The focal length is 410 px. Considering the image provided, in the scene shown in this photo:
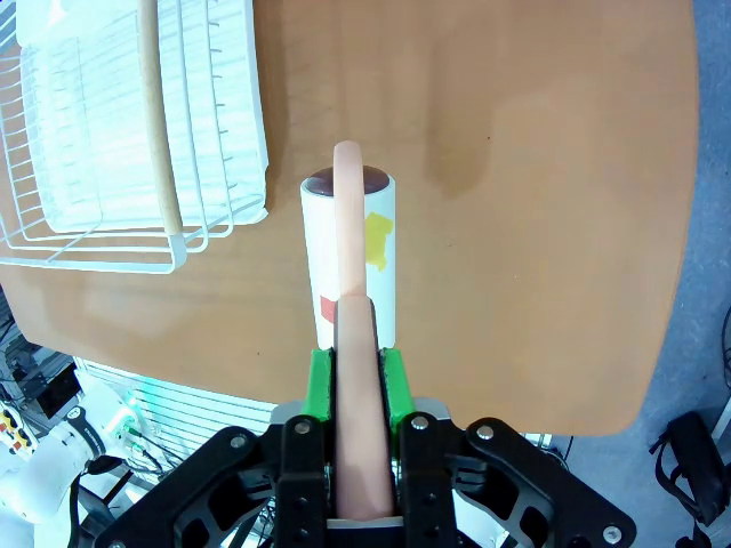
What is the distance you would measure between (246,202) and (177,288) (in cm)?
17.3

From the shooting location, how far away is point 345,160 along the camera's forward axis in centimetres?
17.6

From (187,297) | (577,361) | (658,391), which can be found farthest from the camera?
(658,391)

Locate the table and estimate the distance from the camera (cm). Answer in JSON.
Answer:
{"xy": [537, 171], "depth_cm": 32.1}

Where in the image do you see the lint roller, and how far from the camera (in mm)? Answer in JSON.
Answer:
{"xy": [323, 251], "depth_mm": 195}

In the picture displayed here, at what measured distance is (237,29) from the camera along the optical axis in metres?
0.33

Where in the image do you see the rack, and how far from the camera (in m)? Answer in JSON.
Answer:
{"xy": [125, 115], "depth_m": 0.401}

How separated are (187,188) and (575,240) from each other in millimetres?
400

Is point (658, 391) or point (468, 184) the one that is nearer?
point (468, 184)

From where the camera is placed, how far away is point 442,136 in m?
0.33

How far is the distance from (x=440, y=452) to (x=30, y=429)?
84.82 inches

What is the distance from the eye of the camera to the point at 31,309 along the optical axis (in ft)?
2.19

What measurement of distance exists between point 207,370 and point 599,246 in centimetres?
50.9

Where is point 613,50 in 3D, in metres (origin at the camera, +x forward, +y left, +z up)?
(0.255, -0.201, 0.188)

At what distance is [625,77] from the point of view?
262mm

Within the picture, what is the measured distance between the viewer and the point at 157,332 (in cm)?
54.8

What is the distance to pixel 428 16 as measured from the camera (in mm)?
290

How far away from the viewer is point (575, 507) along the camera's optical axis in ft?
0.25

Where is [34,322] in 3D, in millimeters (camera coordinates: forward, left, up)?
(687, 717, -88)

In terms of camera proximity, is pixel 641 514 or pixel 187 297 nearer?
pixel 187 297
